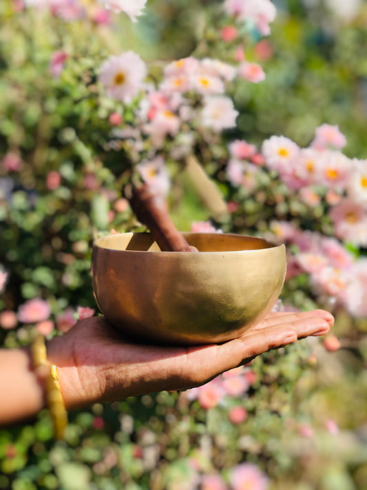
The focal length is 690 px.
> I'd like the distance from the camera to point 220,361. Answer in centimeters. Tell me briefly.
About 45 centimetres.
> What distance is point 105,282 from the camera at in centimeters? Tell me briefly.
Maybe 45 centimetres.
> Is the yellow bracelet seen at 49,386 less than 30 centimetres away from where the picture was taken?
no
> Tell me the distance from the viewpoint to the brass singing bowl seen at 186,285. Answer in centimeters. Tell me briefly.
Looks like 42 centimetres.
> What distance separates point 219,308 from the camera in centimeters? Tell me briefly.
The camera is 43 centimetres from point 219,308.
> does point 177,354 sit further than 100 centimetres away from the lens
no
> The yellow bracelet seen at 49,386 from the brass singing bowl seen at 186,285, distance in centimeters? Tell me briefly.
They're about 13 centimetres apart.
